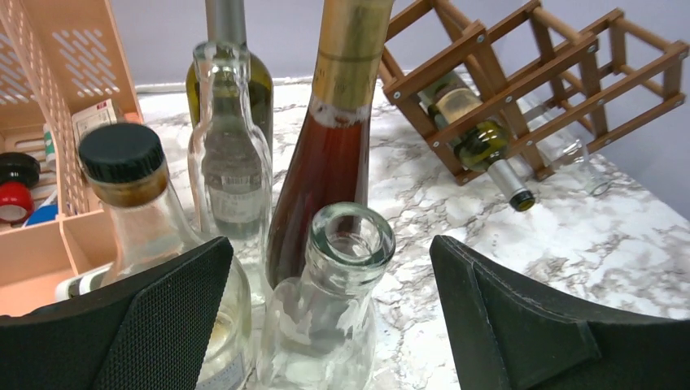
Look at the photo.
Input: If a robot told to pick up whichever of the wine bottle at pixel (x=326, y=178) or the dark labelled bottle at pixel (x=449, y=97) is on the right grabbed the wrong one, which did it grab?
Output: the wine bottle
Input: Pushing the dark labelled bottle at pixel (x=449, y=97) in a straight line until it touches the wine bottle at pixel (x=326, y=178): which way does the dark labelled bottle at pixel (x=449, y=97) travel in the camera's view, left or right?
Output: left
Input: Is it correct to say that the dark labelled bottle at pixel (x=449, y=97) sits farther from the camera than the gold foil cap at pixel (x=355, y=19)?
Output: yes
Input: If the dark labelled bottle at pixel (x=449, y=97) were perfectly sharp in this shot, would any blur on the wine bottle at pixel (x=326, y=178) come from it being in front of the focus or behind the focus?
Output: in front of the focus
Input: Suppose the photo fades out column by column, beginning on the right. Is the wine rack at pixel (x=501, y=88) gone before the middle of the picture?
Output: yes
